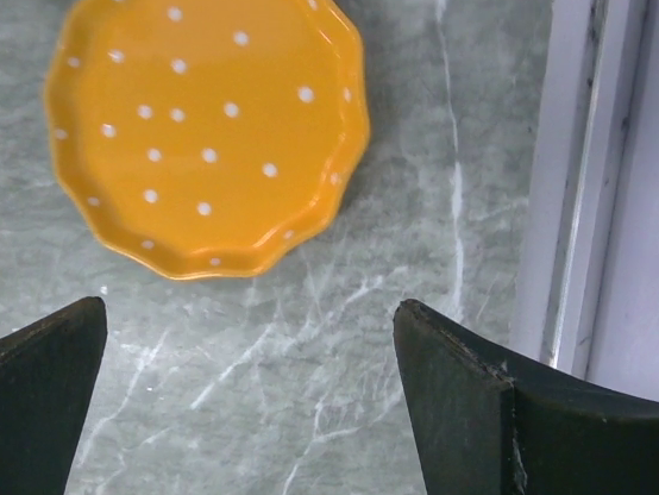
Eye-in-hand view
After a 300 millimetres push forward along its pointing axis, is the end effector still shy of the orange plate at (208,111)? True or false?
false
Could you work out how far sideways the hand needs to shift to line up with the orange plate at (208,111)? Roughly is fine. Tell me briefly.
Approximately 31 millimetres to the left.
